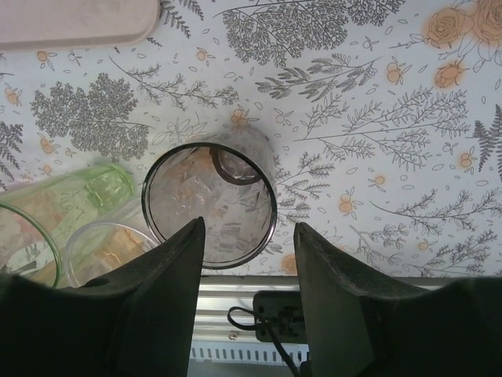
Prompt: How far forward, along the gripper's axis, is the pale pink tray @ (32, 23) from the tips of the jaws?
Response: about 22.5 cm

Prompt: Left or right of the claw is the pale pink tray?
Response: left

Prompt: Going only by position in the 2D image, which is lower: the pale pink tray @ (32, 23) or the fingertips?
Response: the fingertips

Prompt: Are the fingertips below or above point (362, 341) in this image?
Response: above

